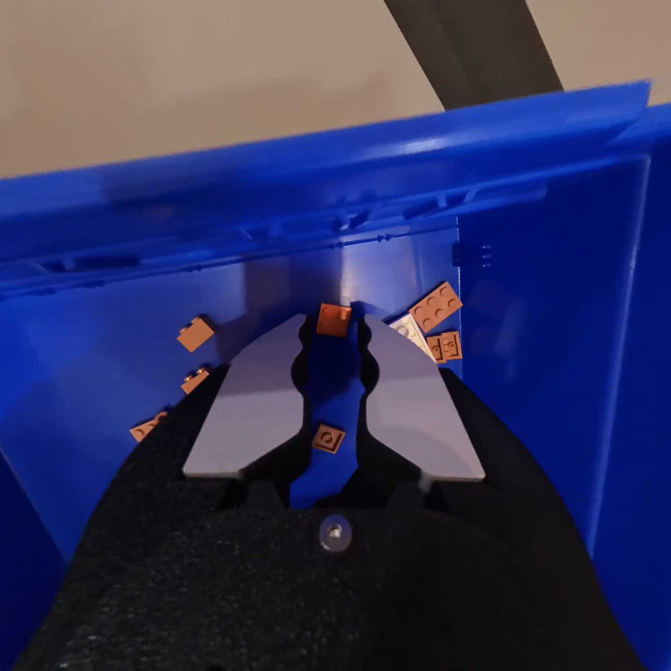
What's the depth of the spot at pixel (230, 507) in this frame?
=> 6.2cm
From the camera's point of view, is the spot at pixel (670, 206) or the spot at pixel (626, 570) farther away?
=> The spot at pixel (626, 570)
Using depth, how far is the spot at pixel (654, 604) from the spot at pixel (670, 206)?
=> 11.3cm
what is distance of the spot at pixel (439, 402) to the camera
=> 8.2cm
Depth check: is the spot at pixel (654, 604) in front of the spot at pixel (98, 301) from the camera's point of view?
=> Yes
